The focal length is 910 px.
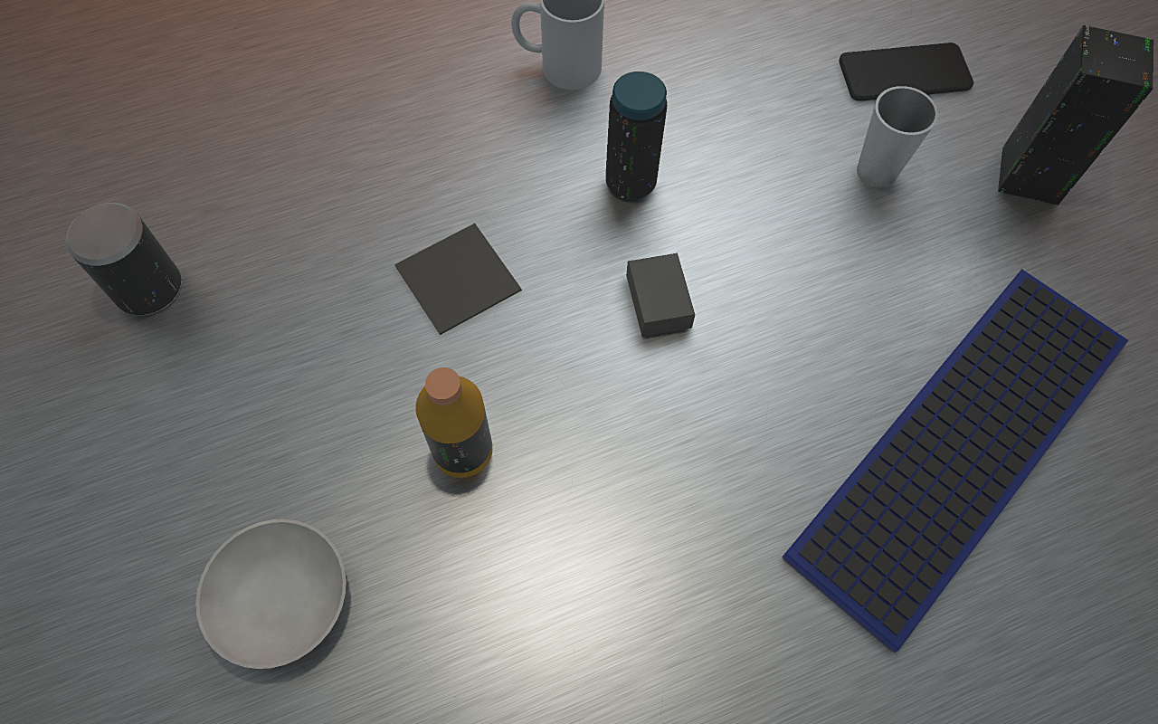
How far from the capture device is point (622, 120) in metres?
0.94

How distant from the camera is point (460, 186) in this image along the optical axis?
106.4cm

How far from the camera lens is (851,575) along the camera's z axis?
85.6 cm

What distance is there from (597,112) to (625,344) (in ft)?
1.04

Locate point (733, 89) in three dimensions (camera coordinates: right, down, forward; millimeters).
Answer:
(191, -339, 1132)

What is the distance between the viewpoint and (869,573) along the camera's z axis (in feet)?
2.80

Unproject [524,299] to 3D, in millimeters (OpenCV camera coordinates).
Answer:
(-60, -69, 999)

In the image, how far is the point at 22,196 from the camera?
1052 mm

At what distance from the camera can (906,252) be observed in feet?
3.38

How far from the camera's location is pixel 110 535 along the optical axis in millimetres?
881

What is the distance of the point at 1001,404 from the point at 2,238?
1100 mm

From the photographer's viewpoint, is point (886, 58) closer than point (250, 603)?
No

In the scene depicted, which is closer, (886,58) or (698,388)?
(698,388)

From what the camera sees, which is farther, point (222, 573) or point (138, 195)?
point (138, 195)

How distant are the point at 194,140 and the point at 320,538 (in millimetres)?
538

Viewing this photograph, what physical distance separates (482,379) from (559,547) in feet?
0.64

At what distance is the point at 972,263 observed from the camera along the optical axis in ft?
3.36
